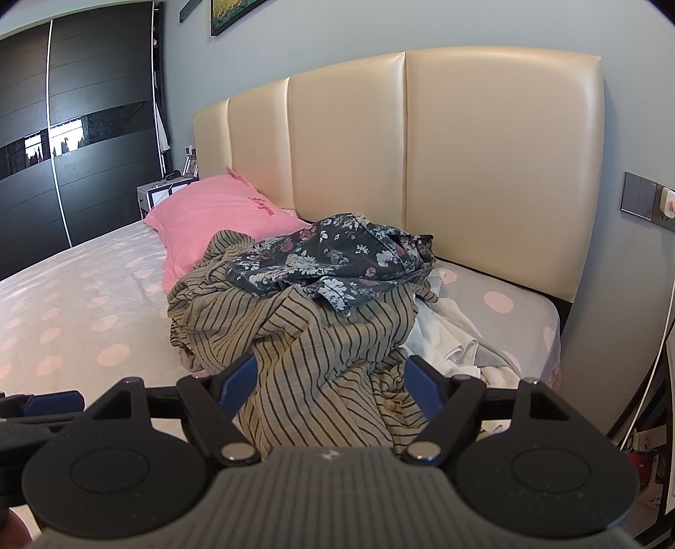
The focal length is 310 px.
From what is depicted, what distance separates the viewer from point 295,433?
28.2 centimetres

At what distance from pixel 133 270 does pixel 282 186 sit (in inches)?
23.43

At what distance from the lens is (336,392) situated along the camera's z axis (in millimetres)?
310

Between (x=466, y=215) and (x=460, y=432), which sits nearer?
(x=460, y=432)

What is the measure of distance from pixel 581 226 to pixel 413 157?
1.370 ft

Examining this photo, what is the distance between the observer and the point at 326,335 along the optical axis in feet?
1.03

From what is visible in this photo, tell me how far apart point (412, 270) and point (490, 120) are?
39.3 cm

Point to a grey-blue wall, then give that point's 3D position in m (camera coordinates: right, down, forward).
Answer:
(337,33), at (0.009, -0.802, 0.777)

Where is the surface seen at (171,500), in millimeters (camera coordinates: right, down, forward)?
(-28, 37, 39)

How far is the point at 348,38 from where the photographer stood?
29.85 inches

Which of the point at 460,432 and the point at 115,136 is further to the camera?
the point at 115,136

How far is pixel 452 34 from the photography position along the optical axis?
0.55 meters

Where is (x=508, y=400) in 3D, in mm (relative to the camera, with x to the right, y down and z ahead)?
(52, 35, 81)

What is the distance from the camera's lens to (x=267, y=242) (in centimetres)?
48.9

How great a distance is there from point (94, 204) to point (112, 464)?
258.6 centimetres

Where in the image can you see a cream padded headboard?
(484, 168)

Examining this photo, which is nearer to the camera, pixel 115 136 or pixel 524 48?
pixel 524 48

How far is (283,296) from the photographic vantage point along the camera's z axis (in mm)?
341

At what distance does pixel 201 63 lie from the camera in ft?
4.58
